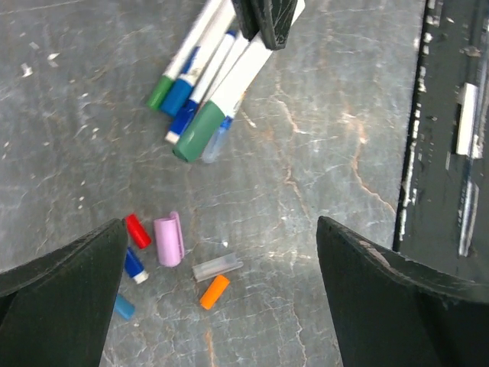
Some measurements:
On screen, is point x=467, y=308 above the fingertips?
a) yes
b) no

b) no

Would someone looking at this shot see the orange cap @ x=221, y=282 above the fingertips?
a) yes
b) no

b) no

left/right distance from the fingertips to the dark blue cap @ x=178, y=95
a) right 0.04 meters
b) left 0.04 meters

b) left 0.04 meters

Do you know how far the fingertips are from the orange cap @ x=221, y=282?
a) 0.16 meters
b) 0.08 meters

a) 0.16 meters

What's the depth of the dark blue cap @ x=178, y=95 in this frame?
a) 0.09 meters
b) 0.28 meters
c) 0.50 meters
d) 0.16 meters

b) 0.28 meters

